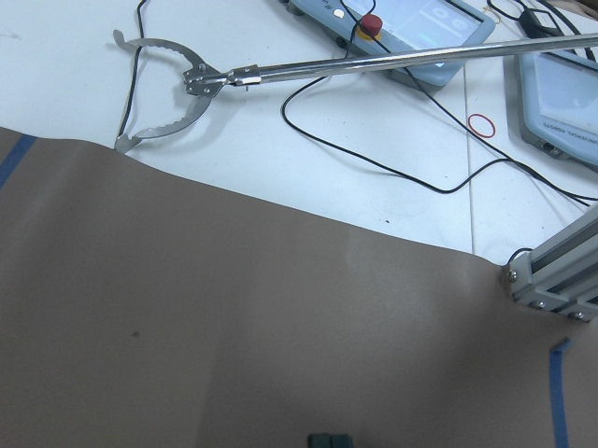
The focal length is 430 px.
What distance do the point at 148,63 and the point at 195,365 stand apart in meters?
0.398

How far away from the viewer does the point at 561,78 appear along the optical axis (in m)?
0.644

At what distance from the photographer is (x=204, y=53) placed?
0.547 metres

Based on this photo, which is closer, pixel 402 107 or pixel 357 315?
pixel 357 315

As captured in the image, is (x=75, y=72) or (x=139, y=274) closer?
(x=139, y=274)

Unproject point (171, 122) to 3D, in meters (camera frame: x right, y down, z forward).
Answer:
(-0.141, -0.115, 0.480)

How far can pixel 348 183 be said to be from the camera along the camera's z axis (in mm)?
493

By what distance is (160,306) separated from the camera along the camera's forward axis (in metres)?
0.267

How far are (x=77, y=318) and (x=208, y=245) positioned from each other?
0.296 feet

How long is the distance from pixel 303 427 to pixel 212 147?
0.319 metres

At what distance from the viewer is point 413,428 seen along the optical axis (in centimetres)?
26.2

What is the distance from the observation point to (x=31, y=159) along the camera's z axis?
0.979 feet

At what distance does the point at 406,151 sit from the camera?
21.18 inches

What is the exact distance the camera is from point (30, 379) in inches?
9.13

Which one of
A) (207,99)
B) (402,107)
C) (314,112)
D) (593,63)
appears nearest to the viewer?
(207,99)

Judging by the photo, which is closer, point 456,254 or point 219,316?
point 219,316

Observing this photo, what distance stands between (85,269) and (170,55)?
354 mm

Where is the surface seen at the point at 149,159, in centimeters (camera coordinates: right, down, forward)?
(-15.4, -7.0, 44.9)

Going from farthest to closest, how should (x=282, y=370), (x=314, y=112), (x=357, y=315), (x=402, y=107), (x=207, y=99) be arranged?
(x=402, y=107)
(x=314, y=112)
(x=207, y=99)
(x=357, y=315)
(x=282, y=370)

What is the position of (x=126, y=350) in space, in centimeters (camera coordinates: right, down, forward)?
(-10.0, 7.2, 25.0)

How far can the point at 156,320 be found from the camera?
0.263 meters

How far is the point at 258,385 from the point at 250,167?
270 mm
